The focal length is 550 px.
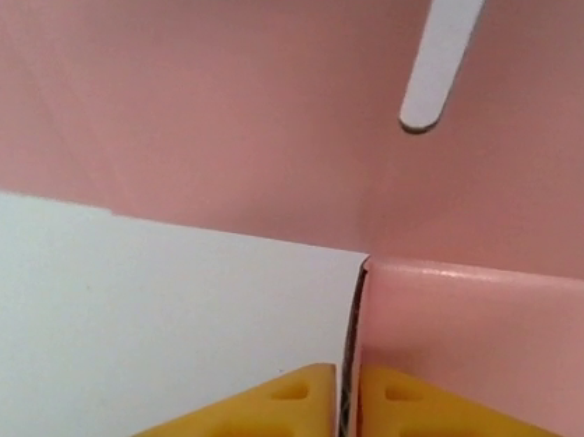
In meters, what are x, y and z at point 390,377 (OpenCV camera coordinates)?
(0.015, 0.025, 0.085)

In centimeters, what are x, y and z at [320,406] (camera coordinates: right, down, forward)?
(0.4, 2.6, 7.6)

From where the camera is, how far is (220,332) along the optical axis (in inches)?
9.32

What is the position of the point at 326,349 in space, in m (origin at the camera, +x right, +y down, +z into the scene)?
(0.014, 0.051, 0.217)

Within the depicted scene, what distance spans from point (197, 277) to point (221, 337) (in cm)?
2.9

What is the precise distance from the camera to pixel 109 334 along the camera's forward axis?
25.7 cm

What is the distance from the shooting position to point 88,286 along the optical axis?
26.8 cm

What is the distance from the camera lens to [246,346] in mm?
231

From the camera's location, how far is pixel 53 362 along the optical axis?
0.866ft

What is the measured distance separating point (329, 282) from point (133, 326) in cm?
9.2

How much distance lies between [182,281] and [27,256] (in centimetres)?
9.1

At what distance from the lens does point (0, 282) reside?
28.8 cm

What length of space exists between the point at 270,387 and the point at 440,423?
1.02 inches

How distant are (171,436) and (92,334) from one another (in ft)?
0.675

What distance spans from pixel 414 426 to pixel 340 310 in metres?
0.149

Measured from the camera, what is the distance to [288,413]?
74 mm

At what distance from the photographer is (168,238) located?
25.8 cm

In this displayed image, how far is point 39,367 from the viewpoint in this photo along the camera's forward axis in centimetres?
26.6
